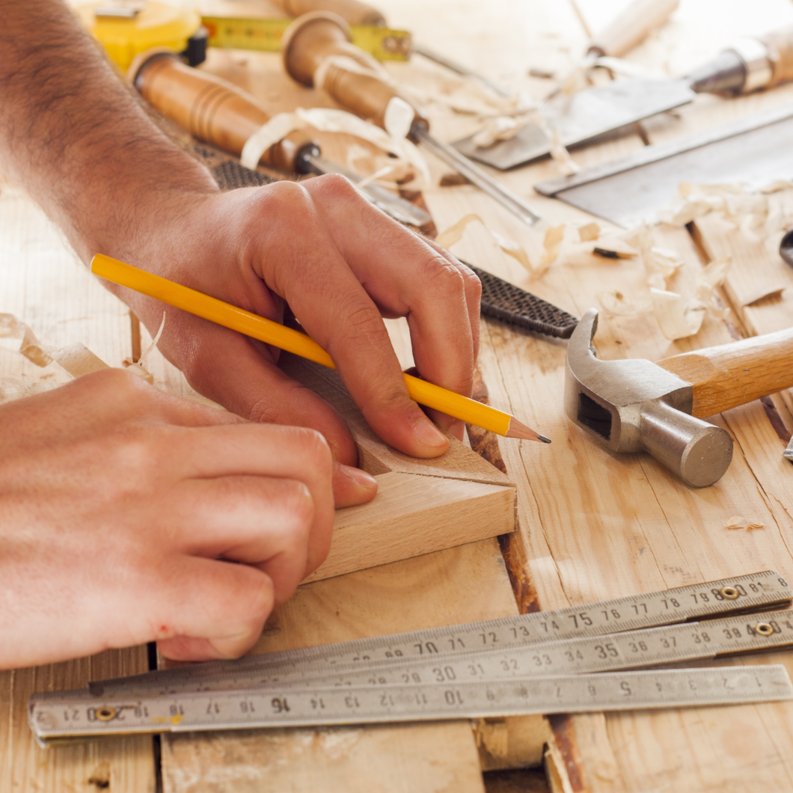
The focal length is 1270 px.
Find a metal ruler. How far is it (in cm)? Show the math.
Location: (494, 632)
Edge pixels: (94, 689), (789, 589)
Size in the image = √((789 − 94)² + (689 − 589)²) = 702 px
True size ≈ 21.3 cm
Distance = focal length × true size / size in the image = 1270 × 21.3 / 702 = 38.5 cm
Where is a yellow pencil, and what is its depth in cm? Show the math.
Location: (298, 343)
Edge pixels: (91, 263), (547, 441)
Size in the image = √((547 − 91)² + (441 − 263)²) = 490 px
True size ≈ 17.4 cm
Distance = focal length × true size / size in the image = 1270 × 17.4 / 490 = 45.1 cm
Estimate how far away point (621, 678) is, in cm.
36.8
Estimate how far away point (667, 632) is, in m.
0.379
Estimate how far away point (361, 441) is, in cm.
43.9
